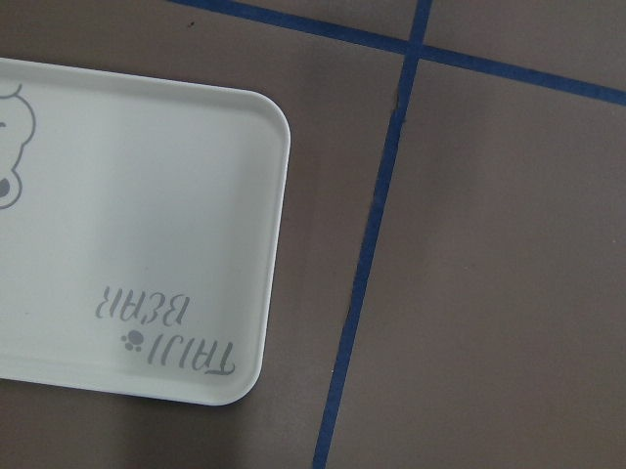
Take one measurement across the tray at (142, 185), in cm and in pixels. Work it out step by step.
Actual size ≈ 22.6 cm
Edge pixels: (108, 390), (148, 78)
Size in pixels = sqrt((148 - 108)^2 + (390 - 78)^2) = 315 px
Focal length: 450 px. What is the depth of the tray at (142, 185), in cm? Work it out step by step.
Depth = focal length * actual size / size in pixels = 450 * 22.6 / 315 = 32.3 cm
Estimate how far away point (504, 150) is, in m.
0.330
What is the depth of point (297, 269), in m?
0.331
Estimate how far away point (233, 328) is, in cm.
33.1
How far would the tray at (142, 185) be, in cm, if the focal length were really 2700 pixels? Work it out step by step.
Depth = focal length * actual size / size in pixels = 2700 * 22.6 / 315 = 193.7 cm
